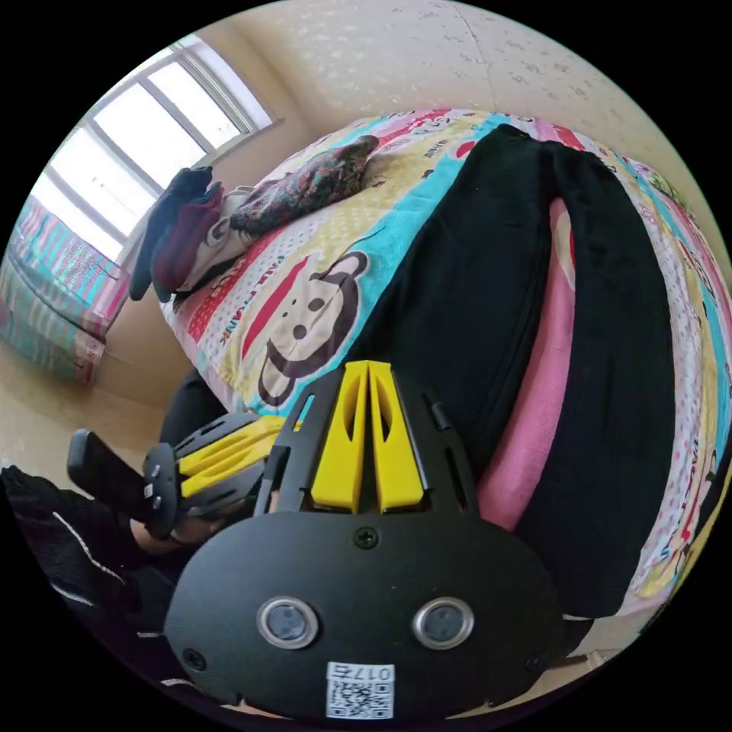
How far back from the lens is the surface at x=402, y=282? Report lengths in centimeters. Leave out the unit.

19.8

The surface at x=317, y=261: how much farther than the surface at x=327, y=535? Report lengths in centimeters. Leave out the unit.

23.6

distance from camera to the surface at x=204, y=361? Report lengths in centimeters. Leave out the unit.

32.2

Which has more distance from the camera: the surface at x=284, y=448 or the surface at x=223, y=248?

surface at x=223, y=248

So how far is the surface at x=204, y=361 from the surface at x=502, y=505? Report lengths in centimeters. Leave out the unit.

45.1

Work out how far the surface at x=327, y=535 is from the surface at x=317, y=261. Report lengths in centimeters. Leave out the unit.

31.7

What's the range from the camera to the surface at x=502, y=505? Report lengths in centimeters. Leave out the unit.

11.5

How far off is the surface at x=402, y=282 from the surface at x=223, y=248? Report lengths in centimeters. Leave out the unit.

47.8

